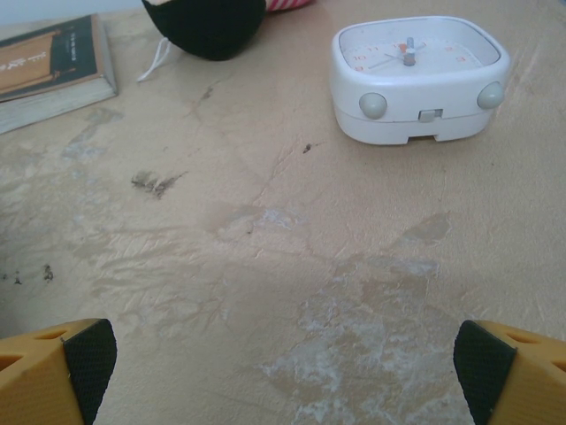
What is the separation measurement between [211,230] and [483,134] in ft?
0.562

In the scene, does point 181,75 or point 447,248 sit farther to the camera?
point 181,75

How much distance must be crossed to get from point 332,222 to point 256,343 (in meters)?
0.072

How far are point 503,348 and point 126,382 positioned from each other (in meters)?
0.142

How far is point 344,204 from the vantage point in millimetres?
191

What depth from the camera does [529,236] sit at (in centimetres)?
16.6

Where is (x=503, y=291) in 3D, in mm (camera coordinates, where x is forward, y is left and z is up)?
(152, -98, -36)

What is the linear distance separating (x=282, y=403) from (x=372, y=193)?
0.114 metres

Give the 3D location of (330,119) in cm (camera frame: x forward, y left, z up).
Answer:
(23.4, -3.3, 6.1)

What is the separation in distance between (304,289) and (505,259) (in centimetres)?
9.4

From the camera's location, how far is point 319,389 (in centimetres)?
13.8

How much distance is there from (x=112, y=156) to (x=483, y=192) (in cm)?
23.1

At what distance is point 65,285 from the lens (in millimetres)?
180

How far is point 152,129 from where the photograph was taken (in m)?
0.250

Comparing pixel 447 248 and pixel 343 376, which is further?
pixel 447 248

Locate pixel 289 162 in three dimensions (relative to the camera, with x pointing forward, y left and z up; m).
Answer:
(0.215, -0.005, 0.029)

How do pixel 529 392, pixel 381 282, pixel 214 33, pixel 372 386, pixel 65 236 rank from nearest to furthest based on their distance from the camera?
1. pixel 529 392
2. pixel 372 386
3. pixel 381 282
4. pixel 65 236
5. pixel 214 33

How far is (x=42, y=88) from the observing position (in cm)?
26.6

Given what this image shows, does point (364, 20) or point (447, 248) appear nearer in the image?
point (447, 248)

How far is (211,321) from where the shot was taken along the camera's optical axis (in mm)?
160

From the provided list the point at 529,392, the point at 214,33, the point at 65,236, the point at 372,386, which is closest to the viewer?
the point at 529,392

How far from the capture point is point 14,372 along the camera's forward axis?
0.214ft

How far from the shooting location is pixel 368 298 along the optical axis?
15.7cm
